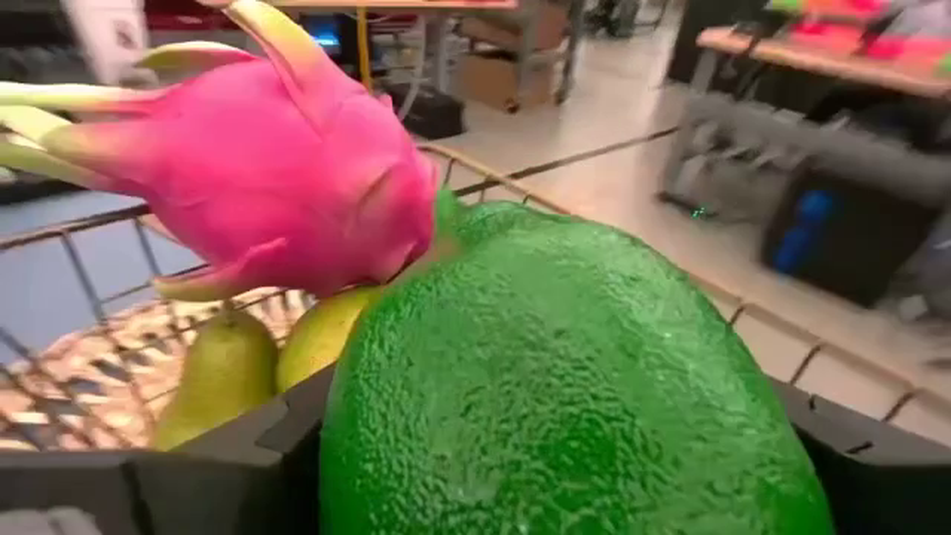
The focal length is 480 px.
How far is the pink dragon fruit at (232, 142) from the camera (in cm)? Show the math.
True size ≈ 7.8 cm
Opposite edges: (166, 228), (313, 41)
Apparent size = √((313 − 166)² + (228 − 41)²) = 238 px
Distance = focal length × true size / apparent size = 480 × 7.8 / 238 = 15.7 cm
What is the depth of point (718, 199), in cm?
270.7
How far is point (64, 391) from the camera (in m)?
0.259
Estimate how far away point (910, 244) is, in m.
1.776
